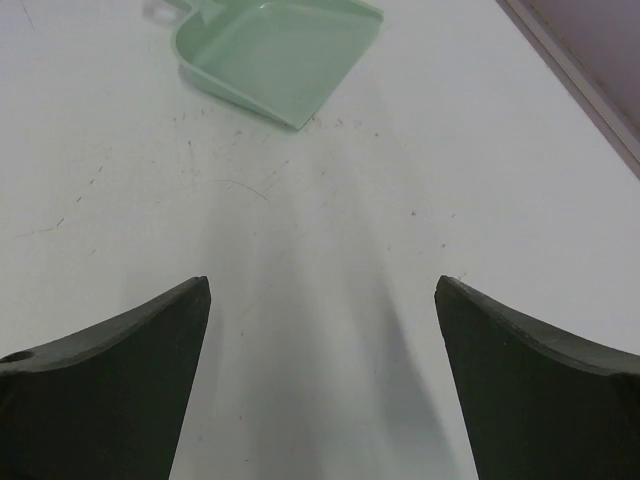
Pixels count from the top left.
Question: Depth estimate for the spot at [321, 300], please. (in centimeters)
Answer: 21.5 centimeters

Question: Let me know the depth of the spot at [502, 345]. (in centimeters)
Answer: 9.4 centimeters

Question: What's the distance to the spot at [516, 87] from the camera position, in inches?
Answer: 11.4 inches

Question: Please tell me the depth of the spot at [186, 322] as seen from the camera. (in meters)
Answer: 0.128 meters

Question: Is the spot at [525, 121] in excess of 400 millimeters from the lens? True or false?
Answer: false

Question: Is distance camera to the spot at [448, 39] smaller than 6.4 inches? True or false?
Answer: false

